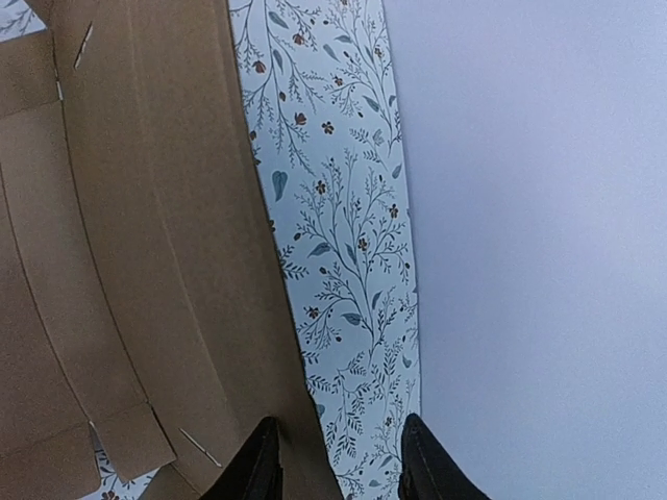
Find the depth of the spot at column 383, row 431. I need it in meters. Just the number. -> 0.459
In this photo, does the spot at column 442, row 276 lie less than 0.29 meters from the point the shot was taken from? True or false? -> False
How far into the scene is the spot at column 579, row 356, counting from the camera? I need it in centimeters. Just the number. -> 33.2
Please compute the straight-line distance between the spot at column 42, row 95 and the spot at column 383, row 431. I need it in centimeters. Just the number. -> 54.8
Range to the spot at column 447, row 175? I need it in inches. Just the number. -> 17.8
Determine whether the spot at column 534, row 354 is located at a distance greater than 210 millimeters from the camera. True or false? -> True
